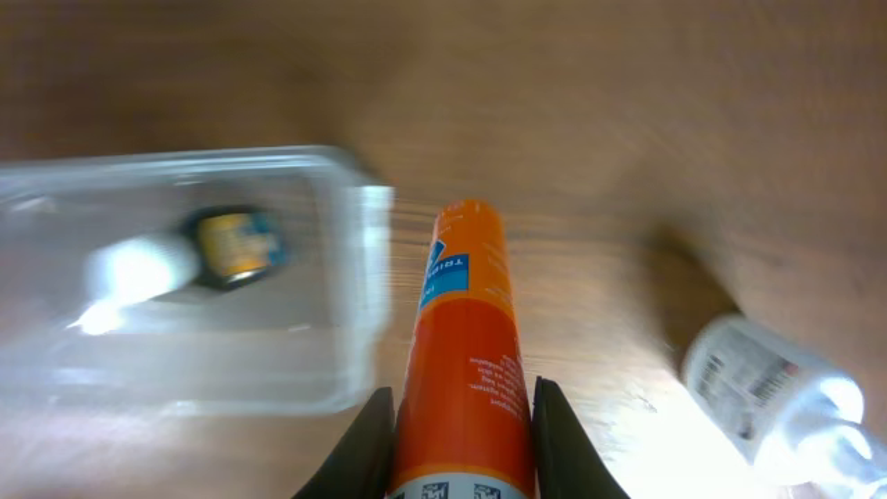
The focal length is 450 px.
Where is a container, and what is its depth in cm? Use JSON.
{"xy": [257, 348], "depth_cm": 34.4}
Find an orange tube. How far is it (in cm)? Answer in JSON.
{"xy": [463, 452], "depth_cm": 6.9}
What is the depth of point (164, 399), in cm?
36.2
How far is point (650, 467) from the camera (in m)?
0.319
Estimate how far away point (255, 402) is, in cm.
35.2
